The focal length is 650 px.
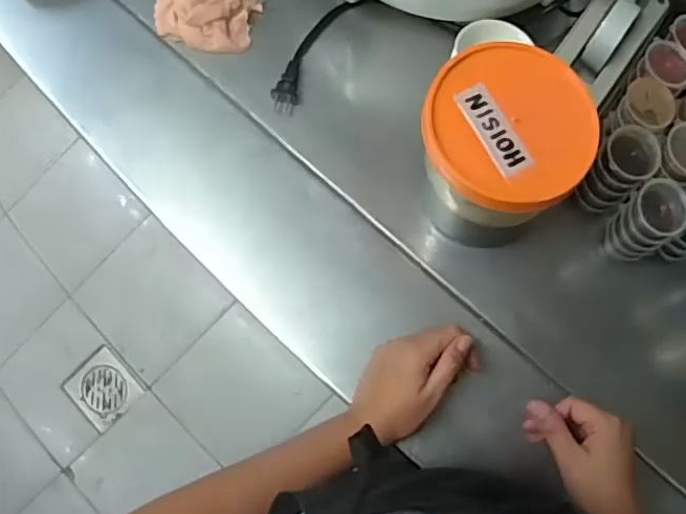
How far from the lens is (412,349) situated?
543 mm

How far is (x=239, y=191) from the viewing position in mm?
650

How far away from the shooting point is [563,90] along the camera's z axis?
49.1 cm

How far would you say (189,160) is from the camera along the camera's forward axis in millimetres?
665

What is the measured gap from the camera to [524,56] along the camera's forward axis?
50.1 centimetres

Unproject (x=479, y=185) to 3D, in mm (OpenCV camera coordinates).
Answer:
(104, -53, 483)

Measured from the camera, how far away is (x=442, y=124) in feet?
1.638

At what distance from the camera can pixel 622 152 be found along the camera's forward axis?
0.524 metres

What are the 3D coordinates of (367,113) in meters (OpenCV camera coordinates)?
(0.029, -0.166, 0.734)

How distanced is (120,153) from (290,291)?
0.819 ft

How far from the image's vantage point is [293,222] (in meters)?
0.632

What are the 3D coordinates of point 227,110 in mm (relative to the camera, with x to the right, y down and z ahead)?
(-124, -157, 673)

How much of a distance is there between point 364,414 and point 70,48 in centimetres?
56.4

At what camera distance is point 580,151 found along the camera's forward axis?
478 mm
